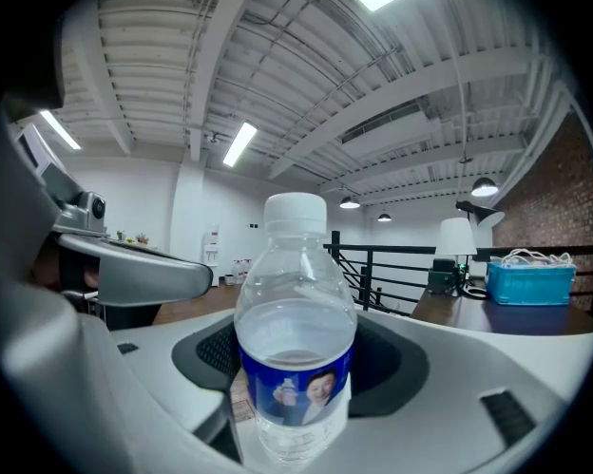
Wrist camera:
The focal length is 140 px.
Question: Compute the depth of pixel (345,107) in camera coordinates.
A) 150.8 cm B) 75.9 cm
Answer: A)

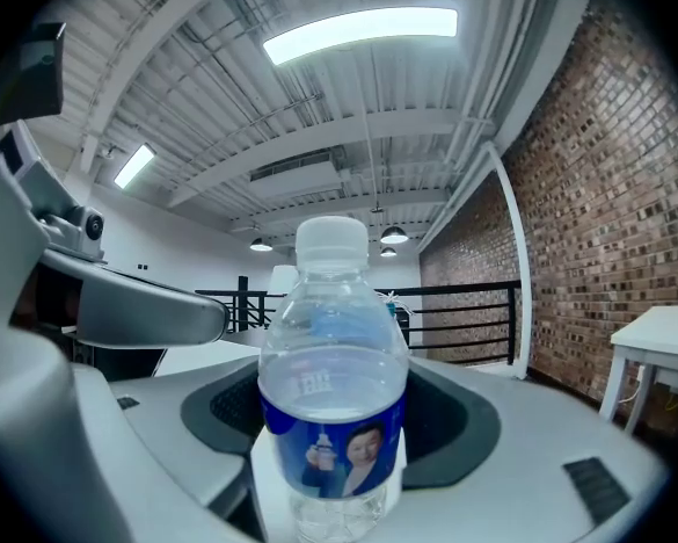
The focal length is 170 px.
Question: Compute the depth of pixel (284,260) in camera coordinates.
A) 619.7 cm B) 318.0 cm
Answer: A)

